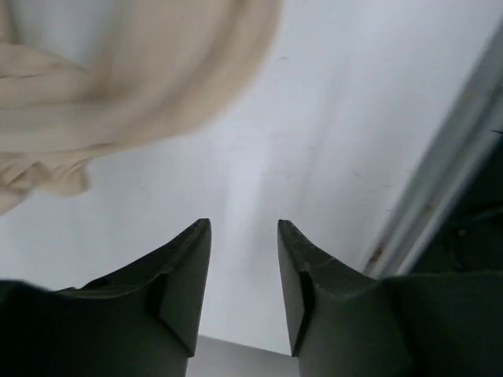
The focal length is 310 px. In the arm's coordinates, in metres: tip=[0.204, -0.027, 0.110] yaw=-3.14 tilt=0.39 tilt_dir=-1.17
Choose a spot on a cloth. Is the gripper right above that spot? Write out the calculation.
Cloth: at (119, 78)
Going straight down, the gripper lands at: (266, 150)
Offset right in the image ≈ -0.106 m
Offset up in the image ≈ 0.051 m
Image right, in the arm's axes = (cos(yaw), sin(yaw)) = (cos(-3.14), sin(-3.14)) = (-1.000, -0.002)
Image up, in the arm's axes = (-sin(yaw), cos(yaw)) = (0.002, -1.000)
Move = offset right × image right + offset up × image up = -0.106 × (-1.000, -0.002) + 0.051 × (0.002, -1.000) = (0.106, -0.051) m
Goal = tip + move = (0.204, -0.027) + (0.106, -0.051) = (0.310, -0.078) m
Length of the move = √(0.106² + (-0.051)²) = 0.118 m
Lined up (within 0.02 m)? 0.118 ≥ 0.02, so no
